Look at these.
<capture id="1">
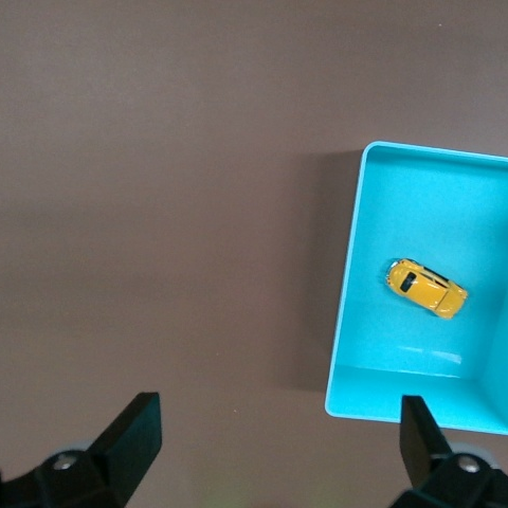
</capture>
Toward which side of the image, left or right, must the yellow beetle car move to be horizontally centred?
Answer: left
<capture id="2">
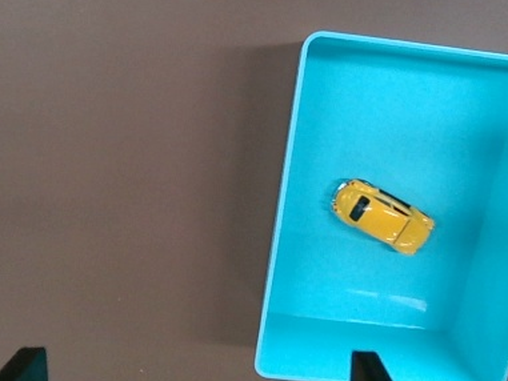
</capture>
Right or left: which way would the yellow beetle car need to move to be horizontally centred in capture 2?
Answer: left
